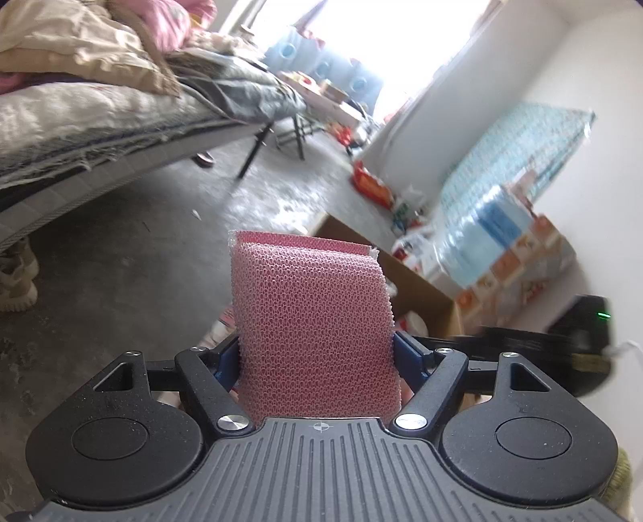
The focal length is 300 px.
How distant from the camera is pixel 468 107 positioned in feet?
6.754

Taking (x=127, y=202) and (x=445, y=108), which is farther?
(x=445, y=108)

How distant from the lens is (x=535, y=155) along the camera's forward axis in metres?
1.244

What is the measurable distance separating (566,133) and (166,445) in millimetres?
1750

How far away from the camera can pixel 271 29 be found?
2.768 m

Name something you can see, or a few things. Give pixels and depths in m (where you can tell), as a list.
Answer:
- concrete floor (161, 241): 0.884 m
- bed (101, 121): 0.314 m
- pink mesh sponge (314, 329)

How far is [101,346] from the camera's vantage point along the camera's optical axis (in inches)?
21.72

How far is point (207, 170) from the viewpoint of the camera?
1.332m

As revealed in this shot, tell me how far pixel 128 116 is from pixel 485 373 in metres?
0.542

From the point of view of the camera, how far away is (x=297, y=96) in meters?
1.164

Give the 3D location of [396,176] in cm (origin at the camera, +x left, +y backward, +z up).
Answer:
(-61.9, -245.5, 76.8)

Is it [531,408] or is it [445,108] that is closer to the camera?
[531,408]

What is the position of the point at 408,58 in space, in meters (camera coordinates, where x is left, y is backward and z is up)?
(-0.998, -2.865, 2.473)

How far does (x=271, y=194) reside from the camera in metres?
1.514

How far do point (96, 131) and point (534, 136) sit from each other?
77.21 inches

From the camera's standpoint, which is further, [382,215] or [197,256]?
[382,215]

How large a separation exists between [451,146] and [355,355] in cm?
256.5

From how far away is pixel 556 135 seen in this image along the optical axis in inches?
44.17
